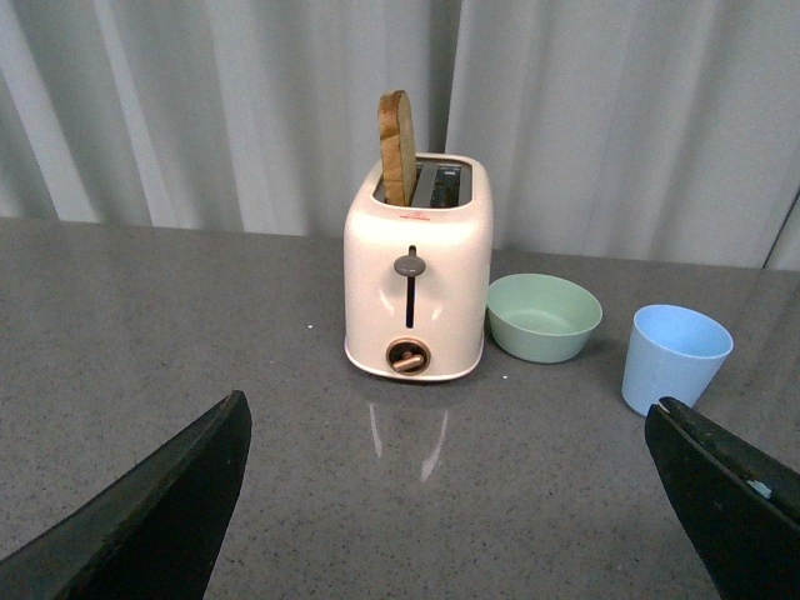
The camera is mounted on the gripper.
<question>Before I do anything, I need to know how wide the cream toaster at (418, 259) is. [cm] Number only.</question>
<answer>12.1</answer>
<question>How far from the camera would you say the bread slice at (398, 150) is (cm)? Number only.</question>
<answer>41.3</answer>
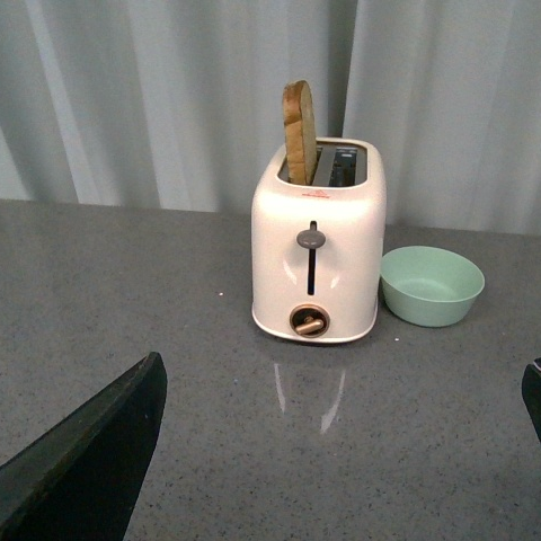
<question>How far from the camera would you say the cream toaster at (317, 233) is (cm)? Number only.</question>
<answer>37.4</answer>
